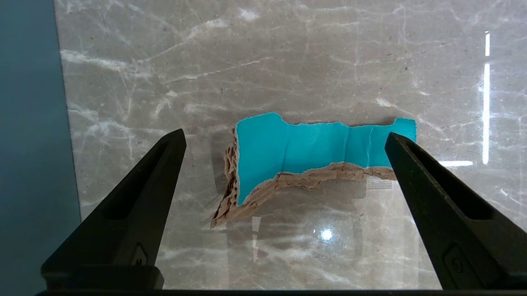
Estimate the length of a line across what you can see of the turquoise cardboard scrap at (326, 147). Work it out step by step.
Physical span ≈ 10.5 cm
Opposite edges: (224, 174), (416, 124)
Apparent span = √((416 - 224)² + (174 - 124)²) = 198 px
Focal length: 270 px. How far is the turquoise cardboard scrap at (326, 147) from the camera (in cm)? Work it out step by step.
Depth = focal length · physical span / apparent span = 270 · 10.5 / 198 = 14.3 cm
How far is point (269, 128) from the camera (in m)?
0.14
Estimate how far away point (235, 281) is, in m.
0.15
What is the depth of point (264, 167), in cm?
14.0
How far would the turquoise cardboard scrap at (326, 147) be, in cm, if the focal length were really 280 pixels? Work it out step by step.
Depth = focal length · physical span / apparent span = 280 · 10.5 / 198 = 14.8 cm
